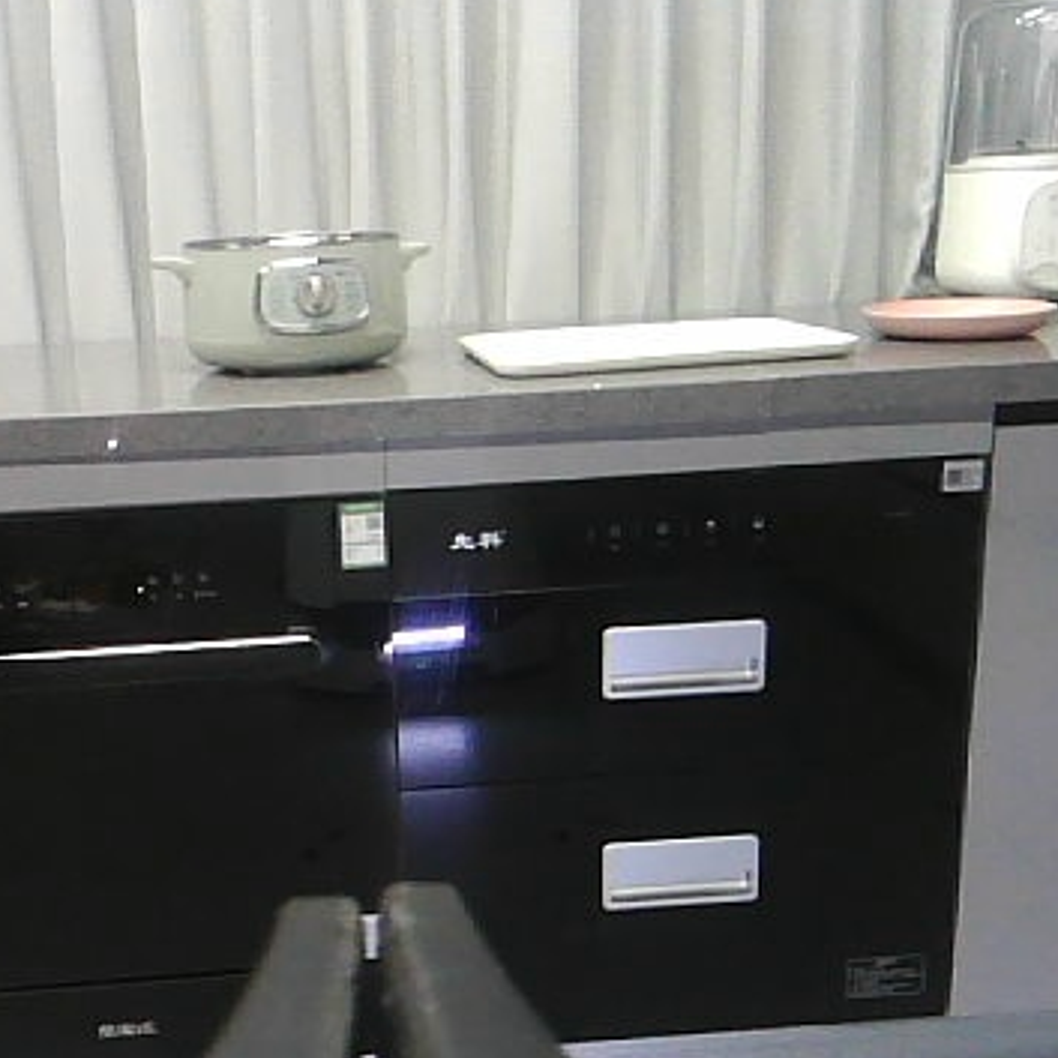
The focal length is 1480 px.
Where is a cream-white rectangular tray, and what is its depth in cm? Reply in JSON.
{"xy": [660, 349], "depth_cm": 154.0}
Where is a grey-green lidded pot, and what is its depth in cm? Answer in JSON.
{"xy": [295, 298], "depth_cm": 149.6}
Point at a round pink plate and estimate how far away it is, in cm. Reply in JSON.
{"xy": [960, 319], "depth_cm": 154.6}
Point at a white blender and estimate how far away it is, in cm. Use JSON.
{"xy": [1038, 148], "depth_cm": 186.9}
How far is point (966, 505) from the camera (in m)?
1.448
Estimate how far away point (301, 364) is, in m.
1.530
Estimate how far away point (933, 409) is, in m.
1.416
